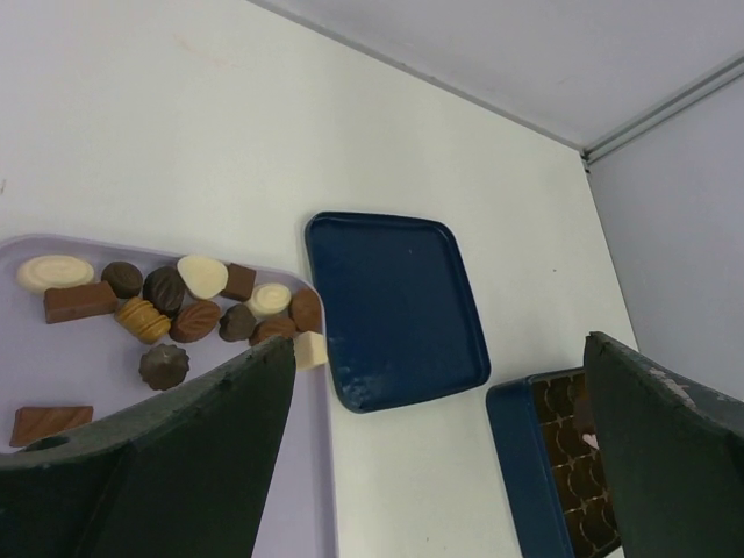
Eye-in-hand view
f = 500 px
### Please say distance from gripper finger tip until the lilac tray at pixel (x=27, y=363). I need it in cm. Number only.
27.8

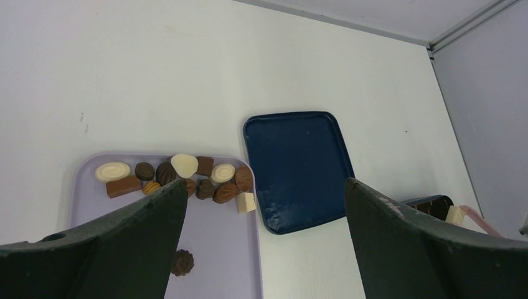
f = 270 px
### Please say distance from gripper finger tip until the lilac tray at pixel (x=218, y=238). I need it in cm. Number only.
23.8

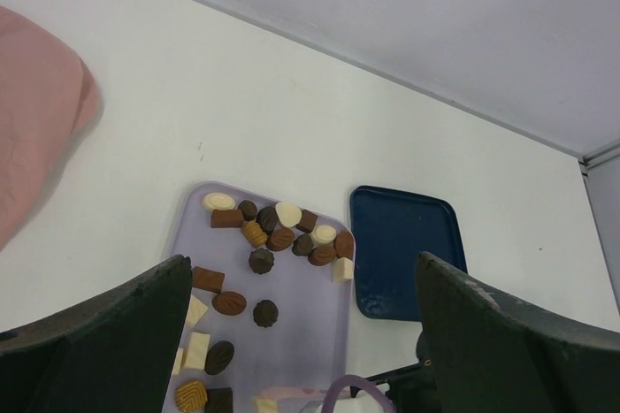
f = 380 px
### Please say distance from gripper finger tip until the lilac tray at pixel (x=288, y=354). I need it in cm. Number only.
30.6

